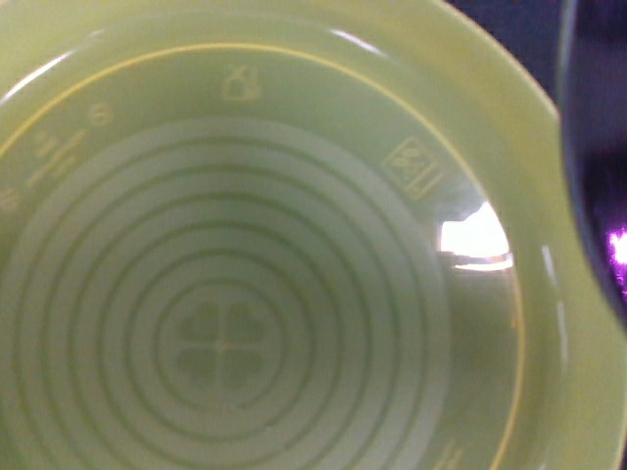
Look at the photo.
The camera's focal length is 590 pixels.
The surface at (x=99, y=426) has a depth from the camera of 14.8 centimetres.
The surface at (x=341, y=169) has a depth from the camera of 15.0 centimetres.
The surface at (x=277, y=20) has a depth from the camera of 14.6 centimetres.
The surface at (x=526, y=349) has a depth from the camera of 14.6 centimetres.
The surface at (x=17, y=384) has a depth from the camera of 14.8 centimetres.
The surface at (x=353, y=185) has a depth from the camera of 14.9 centimetres.
